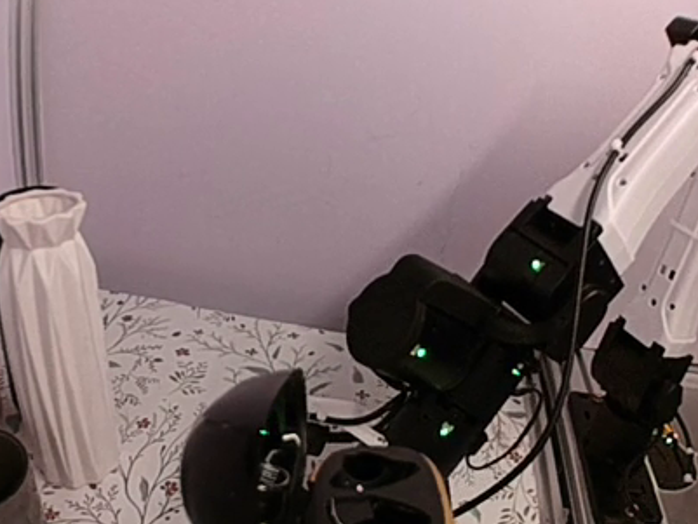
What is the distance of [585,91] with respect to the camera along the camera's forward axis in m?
0.613

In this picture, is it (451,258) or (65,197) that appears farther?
(451,258)

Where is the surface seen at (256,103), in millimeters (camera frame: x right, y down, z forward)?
(-110, -189, 686)

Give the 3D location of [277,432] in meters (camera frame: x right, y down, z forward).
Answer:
(-0.011, 0.025, 0.085)

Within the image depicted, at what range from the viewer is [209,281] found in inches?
31.25

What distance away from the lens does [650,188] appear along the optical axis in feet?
1.099

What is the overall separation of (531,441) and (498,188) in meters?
0.290

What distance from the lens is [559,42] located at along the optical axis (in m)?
0.598

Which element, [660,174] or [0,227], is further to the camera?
[0,227]

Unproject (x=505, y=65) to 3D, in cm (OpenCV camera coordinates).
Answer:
(17.1, -22.0, 62.0)

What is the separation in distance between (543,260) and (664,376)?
232 millimetres

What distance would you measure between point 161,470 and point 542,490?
349mm

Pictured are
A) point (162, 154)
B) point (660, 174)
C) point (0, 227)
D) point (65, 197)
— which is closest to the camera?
point (660, 174)

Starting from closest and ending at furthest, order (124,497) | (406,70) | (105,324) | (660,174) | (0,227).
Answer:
(660,174) → (0,227) → (124,497) → (406,70) → (105,324)

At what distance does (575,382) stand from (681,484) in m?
0.195

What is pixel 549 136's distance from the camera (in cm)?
64.2

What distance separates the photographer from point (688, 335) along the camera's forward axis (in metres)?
0.456

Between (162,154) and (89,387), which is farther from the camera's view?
(162,154)

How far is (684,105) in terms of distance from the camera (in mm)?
341

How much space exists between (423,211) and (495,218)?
86 millimetres

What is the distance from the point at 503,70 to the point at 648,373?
358mm

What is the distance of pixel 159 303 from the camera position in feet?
2.433

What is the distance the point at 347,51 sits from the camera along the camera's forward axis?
644 millimetres
